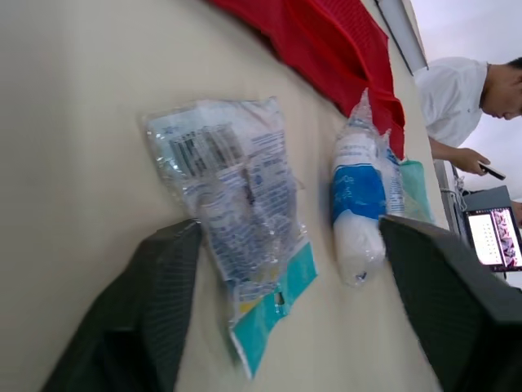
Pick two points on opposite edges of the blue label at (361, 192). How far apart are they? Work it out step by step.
Physical size ≈ 2.9 cm
Edge pixels: (333, 194), (383, 191)
Apparent size = √((383 − 333)² + (194 − 191)²) = 50 px
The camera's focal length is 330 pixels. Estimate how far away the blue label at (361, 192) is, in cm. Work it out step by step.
Depth = focal length × physical size / apparent size = 330 × 2.9 / 50 = 19.1 cm
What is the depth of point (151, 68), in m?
0.10
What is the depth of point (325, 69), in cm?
22.5
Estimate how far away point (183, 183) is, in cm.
10.2
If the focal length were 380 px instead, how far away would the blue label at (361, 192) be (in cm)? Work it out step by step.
Depth = focal length × physical size / apparent size = 380 × 2.9 / 50 = 22.0 cm
